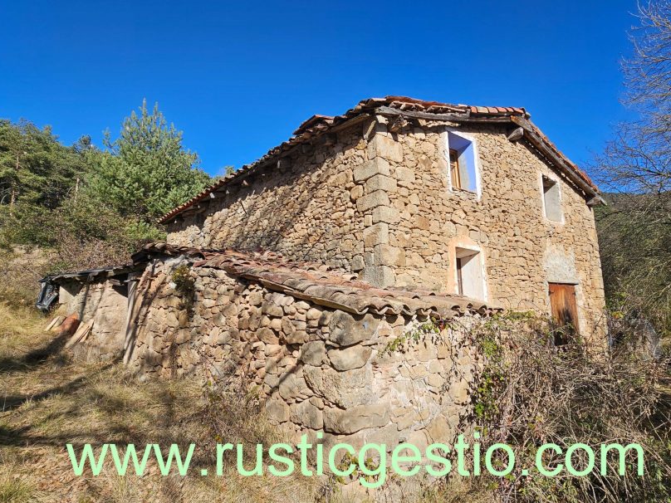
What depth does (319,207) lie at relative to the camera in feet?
19.7

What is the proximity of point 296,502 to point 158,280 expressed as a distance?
14.0ft

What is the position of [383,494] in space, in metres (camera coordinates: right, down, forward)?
(0.40, 2.00, 2.96)

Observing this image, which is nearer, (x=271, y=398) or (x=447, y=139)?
(x=271, y=398)

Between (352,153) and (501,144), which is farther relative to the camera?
(501,144)

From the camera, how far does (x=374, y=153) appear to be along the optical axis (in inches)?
206

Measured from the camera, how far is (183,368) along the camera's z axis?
516 cm

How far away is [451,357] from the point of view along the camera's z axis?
12.3 ft

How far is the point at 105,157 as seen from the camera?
14.1 meters

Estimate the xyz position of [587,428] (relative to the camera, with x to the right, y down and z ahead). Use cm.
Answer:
(238, 167, 326)

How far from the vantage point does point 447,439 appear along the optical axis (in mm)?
3584

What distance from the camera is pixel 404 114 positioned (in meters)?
5.40

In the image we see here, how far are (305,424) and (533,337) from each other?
8.37 ft

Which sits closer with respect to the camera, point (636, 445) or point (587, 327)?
point (636, 445)

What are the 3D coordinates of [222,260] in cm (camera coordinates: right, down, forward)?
(-150, 12, 497)

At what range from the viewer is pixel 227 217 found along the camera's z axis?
27.5 ft

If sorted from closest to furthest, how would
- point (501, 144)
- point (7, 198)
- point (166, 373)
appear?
point (166, 373)
point (501, 144)
point (7, 198)

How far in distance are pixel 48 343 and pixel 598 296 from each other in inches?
458

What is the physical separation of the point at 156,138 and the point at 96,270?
9.77 metres

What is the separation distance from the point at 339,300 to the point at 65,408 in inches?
135

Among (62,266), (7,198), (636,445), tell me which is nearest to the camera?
(636,445)

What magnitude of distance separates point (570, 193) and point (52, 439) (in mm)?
10267

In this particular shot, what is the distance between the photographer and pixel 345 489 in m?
2.93
